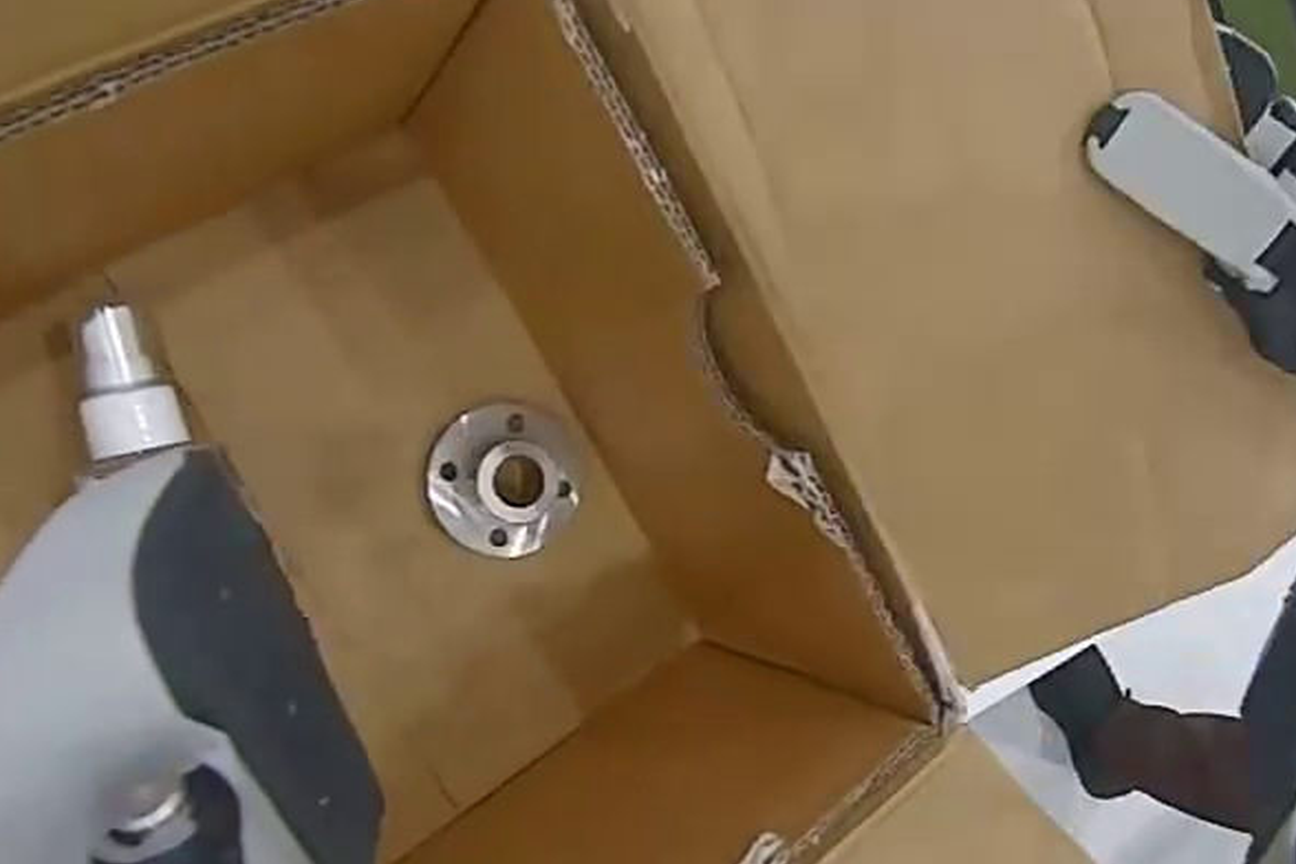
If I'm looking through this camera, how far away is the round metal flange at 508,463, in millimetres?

Depth: 368 millimetres.

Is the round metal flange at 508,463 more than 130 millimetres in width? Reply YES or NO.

NO

